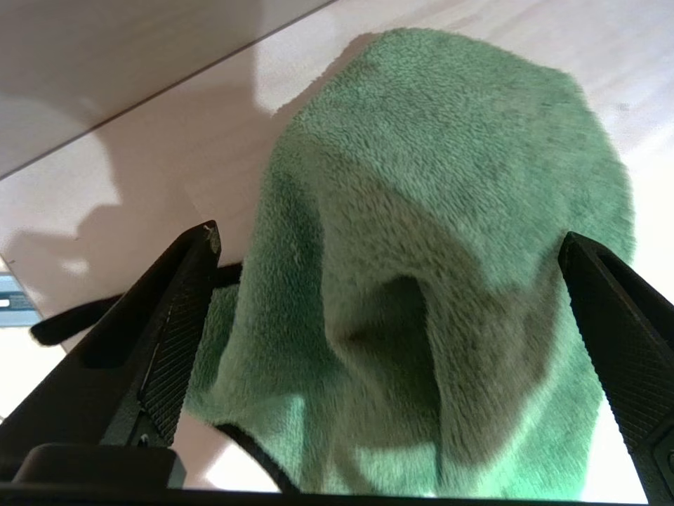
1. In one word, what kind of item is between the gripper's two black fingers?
Cloth
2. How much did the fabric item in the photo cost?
Can't tell from the photo.
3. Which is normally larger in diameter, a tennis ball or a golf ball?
A tennis ball is normally larger than a golf ball.
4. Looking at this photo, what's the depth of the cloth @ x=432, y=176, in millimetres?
111
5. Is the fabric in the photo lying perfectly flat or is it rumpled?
It is rumpled, with raised folds.
